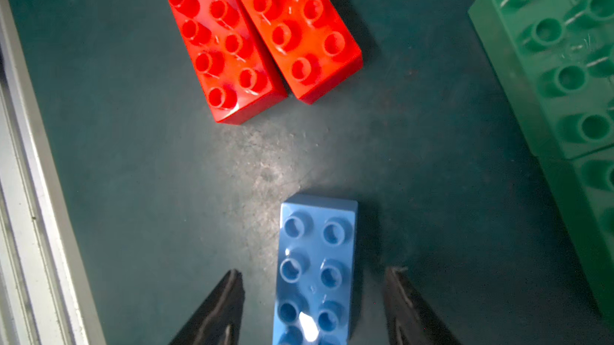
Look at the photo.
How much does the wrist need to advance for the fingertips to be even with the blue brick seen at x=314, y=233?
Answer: 1.3 centimetres
